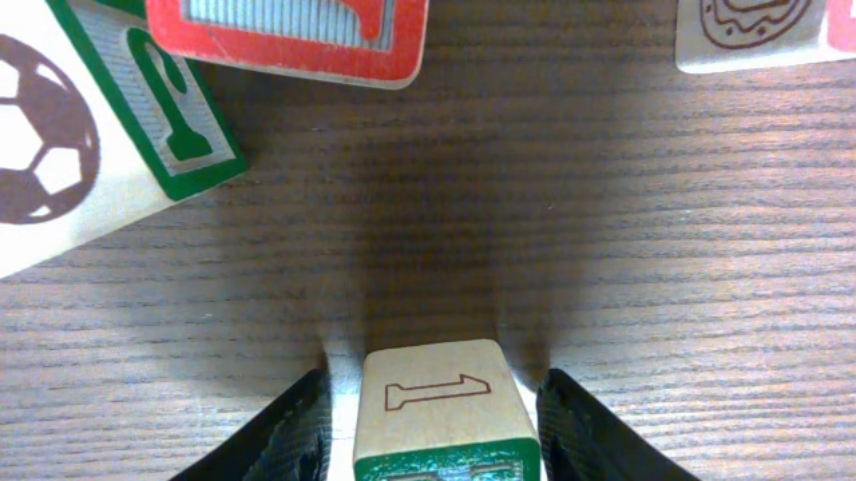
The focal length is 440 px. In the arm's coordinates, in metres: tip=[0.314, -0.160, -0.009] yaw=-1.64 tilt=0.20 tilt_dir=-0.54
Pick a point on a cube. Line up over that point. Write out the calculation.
Cube: at (444, 426)
Going straight down, the gripper lands at: (426, 387)
Error right in the picture ≈ 0.000 m
Error up in the picture ≈ 0.011 m (as if seen from straight overhead; perspective puts the point's pixel below the landing spot)
Picture right, in the arm's axes = (cos(yaw), sin(yaw)) = (cos(-1.64), sin(-1.64)) = (-0.069, -0.998)
Picture up, in the arm's axes = (-sin(yaw), cos(yaw)) = (0.998, -0.069)
Move = error right × picture right + error up × picture up = 0.000 × (-0.069, -0.998) + 0.011 × (0.998, -0.069) = (0.011, -0.001) m
Target = tip + move = (0.314, -0.160) + (0.011, -0.001) = (0.325, -0.161) m
Distance to move = √(0.011² + (-0.001)²) = 0.011 m
Lined up to begin with (within 0.02 m)? 0.011 < 0.02, so yes
